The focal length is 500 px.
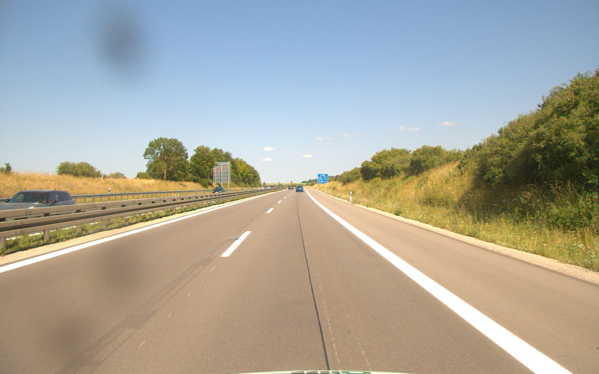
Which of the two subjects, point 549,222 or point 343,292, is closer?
point 343,292

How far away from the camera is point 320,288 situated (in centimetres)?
770

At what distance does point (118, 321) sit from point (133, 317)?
184 mm

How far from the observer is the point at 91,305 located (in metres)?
6.40

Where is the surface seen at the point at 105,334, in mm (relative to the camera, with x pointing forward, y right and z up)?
(5141, -2029, -1466)

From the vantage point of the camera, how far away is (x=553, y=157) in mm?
17897

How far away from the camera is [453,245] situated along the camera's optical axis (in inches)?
537

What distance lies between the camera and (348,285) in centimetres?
791

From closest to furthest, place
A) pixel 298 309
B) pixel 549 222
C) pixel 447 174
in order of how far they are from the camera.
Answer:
pixel 298 309
pixel 549 222
pixel 447 174

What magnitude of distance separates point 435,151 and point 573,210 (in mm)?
31154

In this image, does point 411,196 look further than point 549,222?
Yes

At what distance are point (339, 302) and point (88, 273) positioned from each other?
4.68 meters

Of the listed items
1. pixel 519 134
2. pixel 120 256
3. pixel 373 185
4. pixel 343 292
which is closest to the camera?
pixel 343 292

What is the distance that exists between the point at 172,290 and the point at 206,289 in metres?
0.49

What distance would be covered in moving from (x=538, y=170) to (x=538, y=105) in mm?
3342

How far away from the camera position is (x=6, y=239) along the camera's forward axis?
1112cm

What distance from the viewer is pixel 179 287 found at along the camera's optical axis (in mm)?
7582

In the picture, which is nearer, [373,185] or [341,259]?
[341,259]

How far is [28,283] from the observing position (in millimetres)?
7829

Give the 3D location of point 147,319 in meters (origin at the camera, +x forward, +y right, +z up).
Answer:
(5.72, -1.78, -1.47)

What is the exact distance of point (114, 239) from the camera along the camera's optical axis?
555 inches

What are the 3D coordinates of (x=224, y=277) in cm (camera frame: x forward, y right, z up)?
(854, -135, -151)

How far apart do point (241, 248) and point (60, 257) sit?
4.01 metres
